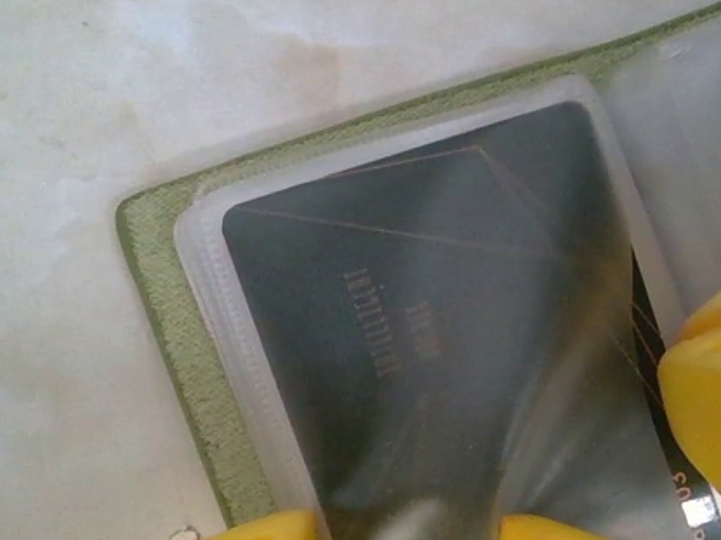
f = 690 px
<question>Estimate the distance between the camera and point (289,72).
(1) 5.1 centimeters (2) 10.7 centimeters</question>
<answer>(2)</answer>
<question>Report the depth value at point (565,358).
(1) 6.9 centimeters (2) 10.3 centimeters</question>
<answer>(2)</answer>
<question>How far does the camera sit from point (666,205)?
(1) 10.9 centimeters (2) 22.6 centimeters (3) 7.6 centimeters (4) 15.7 centimeters</question>
<answer>(1)</answer>
<question>Depth estimate for point (25,89), please.
(1) 20.1 centimeters (2) 39.6 centimeters (3) 10.2 centimeters</question>
<answer>(3)</answer>
<question>If you measured straight from point (666,205) to point (376,151) with a ruler, what would you get?
(1) 13.3 centimeters (2) 2.9 centimeters (3) 8.0 centimeters (4) 4.8 centimeters</question>
<answer>(4)</answer>
